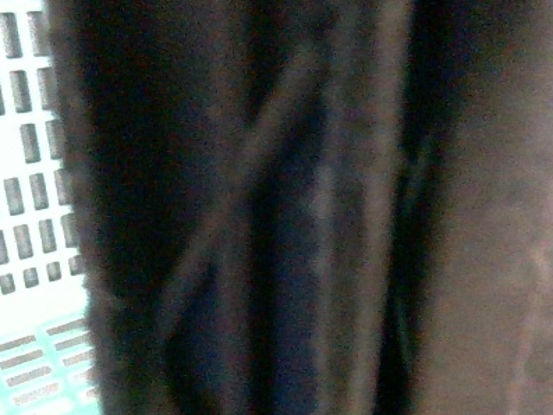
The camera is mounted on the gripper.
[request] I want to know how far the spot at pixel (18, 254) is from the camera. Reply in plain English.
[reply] 27.5 cm.
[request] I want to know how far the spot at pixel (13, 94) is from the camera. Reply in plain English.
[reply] 25.6 cm.
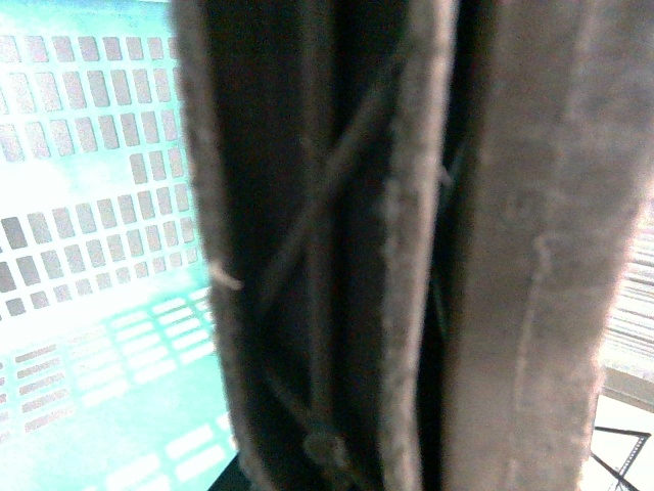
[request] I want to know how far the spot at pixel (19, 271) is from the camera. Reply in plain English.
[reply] 24.0 cm.
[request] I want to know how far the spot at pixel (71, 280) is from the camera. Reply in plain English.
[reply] 25.8 cm.
